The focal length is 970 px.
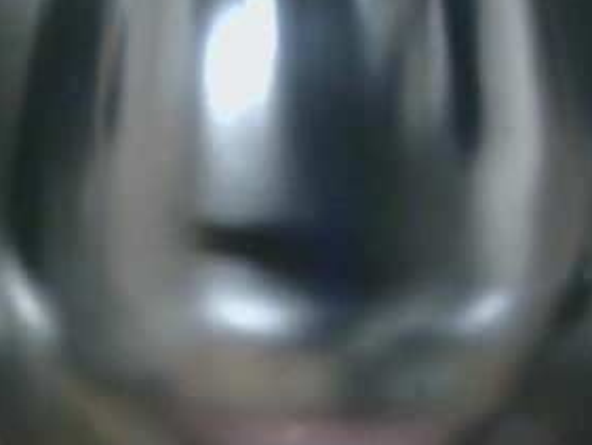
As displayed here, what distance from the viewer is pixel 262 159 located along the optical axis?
0.102m

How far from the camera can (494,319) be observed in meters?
0.105

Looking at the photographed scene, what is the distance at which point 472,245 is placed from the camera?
0.342 ft

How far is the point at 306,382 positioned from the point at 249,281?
1.2cm

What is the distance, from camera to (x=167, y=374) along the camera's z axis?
10.0 cm

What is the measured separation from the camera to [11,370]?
10.2 cm

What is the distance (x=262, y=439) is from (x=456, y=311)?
0.025m

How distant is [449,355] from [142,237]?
35 millimetres

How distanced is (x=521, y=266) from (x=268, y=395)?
0.100 feet

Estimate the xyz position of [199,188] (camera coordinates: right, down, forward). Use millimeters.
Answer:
(-10, -3, 102)

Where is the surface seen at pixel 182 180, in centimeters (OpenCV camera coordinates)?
(-1.2, -0.4, 10.2)

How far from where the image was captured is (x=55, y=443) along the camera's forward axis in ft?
0.333

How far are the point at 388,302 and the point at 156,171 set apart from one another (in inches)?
1.09

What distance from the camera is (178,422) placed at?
10.0cm

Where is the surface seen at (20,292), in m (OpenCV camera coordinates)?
(-0.029, 0.007, 0.101)

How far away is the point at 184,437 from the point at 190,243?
0.020 meters

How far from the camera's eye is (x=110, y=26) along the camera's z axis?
104mm

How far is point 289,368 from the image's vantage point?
10.1 centimetres
